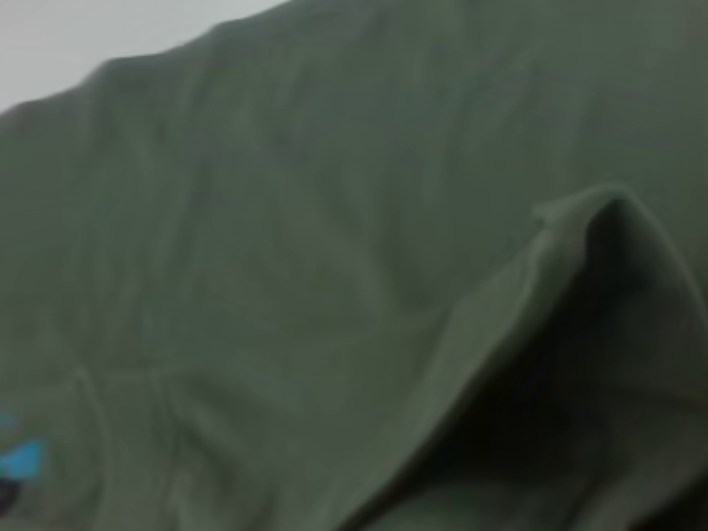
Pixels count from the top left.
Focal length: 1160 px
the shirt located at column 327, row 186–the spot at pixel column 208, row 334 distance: 2.9 inches
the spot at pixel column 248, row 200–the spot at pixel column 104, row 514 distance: 5.6 inches
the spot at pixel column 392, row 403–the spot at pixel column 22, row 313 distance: 8.4 inches
